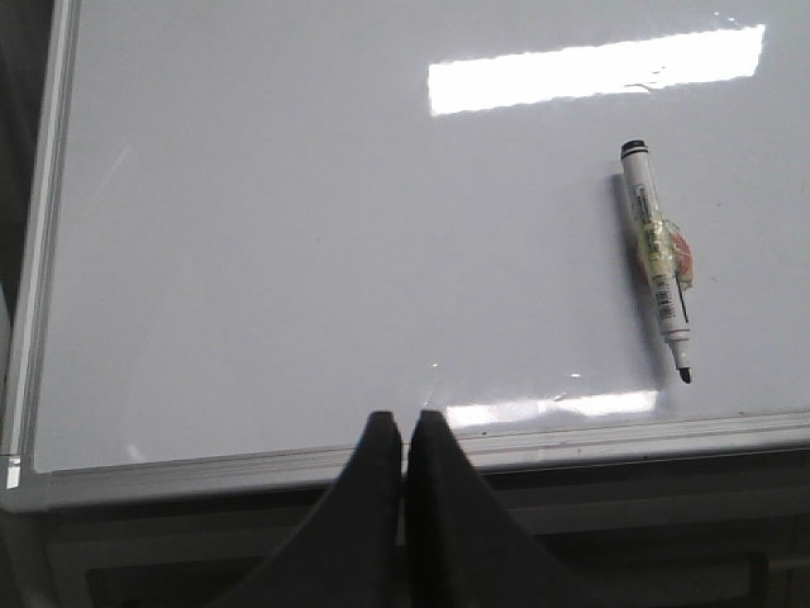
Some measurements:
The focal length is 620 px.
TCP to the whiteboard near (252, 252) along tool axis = 26 centimeters
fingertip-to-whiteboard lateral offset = 9 centimeters left
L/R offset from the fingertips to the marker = 14 centimeters right
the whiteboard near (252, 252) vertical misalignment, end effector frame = 4 centimeters down
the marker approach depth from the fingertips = 22 centimeters
